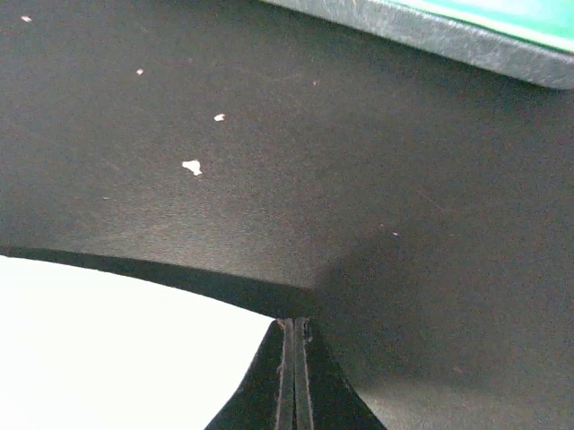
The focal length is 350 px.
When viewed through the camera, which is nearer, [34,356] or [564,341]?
[564,341]

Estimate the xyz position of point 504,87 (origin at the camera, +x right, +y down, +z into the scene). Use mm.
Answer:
(64, -37, 100)

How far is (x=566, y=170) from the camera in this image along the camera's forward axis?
99 millimetres

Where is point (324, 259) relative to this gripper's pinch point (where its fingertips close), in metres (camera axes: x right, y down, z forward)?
(0.010, -0.020, 0.014)

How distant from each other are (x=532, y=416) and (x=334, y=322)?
0.207 ft

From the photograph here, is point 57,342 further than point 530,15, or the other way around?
point 57,342

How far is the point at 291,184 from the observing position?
110mm

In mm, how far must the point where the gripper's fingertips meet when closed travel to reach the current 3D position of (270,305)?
19

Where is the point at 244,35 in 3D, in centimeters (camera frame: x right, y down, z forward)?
(-1.2, -5.7, 11.0)

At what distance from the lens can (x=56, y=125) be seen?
12.0 cm

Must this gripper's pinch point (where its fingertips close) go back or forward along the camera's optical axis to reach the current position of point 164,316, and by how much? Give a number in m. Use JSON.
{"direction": "forward", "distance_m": 0.018}

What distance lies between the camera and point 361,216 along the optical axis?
4.22 inches

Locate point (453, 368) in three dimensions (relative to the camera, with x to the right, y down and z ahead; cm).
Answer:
(5.1, 4.6, 10.5)

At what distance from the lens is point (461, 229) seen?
0.338ft

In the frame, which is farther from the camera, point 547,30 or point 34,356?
point 34,356

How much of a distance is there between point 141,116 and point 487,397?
140 mm

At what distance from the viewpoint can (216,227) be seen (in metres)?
0.11

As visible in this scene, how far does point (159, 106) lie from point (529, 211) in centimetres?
11.8

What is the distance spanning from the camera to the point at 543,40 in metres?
0.08

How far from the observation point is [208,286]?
115 mm

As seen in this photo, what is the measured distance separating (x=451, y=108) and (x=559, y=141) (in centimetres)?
3.1

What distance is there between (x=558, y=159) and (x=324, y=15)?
0.08m

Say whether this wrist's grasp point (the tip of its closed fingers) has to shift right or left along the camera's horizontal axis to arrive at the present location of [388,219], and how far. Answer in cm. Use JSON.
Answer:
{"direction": "right", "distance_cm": 2.9}

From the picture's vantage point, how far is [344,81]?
10.6cm

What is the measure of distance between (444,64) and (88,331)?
0.464 feet
